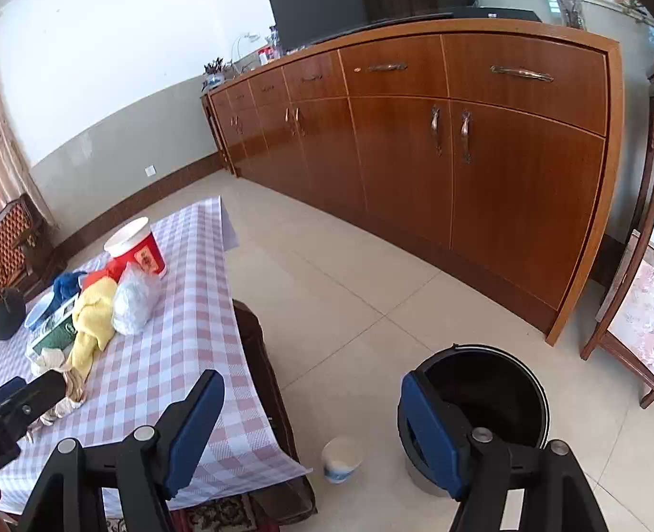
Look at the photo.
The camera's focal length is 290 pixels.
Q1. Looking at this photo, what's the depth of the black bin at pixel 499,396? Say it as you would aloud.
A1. Four hundred twenty-six millimetres.

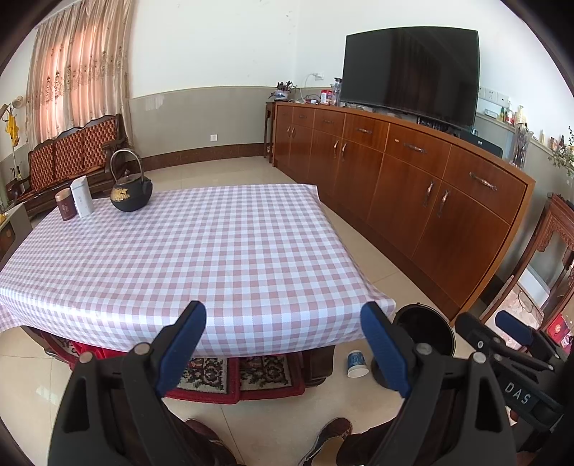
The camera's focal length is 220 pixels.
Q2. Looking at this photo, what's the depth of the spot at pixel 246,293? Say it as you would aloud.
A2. Three hundred forty-five millimetres.

